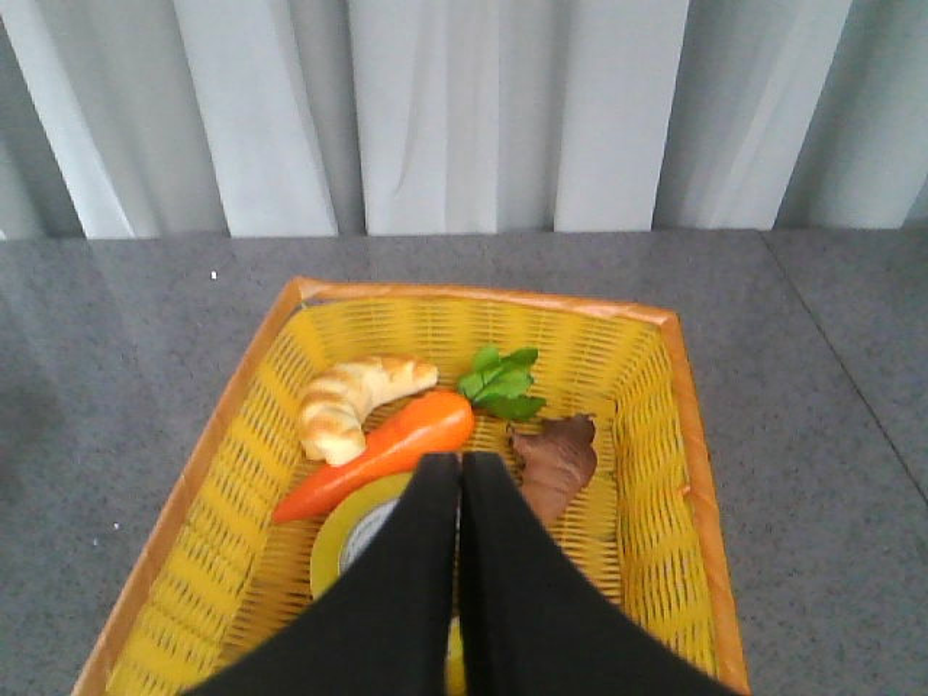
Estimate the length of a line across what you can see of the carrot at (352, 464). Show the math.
Actual size ≈ 12.8 cm
Edges: (287, 496), (470, 407)
Size in pixels = sqrt((470 - 287)^2 + (496 - 407)^2) = 203 px
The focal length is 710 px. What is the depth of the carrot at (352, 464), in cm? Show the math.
Depth = focal length * actual size / size in pixels = 710 * 12.8 / 203 = 44.8 cm
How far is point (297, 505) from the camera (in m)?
0.437
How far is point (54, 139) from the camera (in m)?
0.612
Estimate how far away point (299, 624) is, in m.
0.068
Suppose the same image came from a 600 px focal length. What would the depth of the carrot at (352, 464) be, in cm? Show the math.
Depth = focal length * actual size / size in pixels = 600 * 12.8 / 203 = 37.8 cm
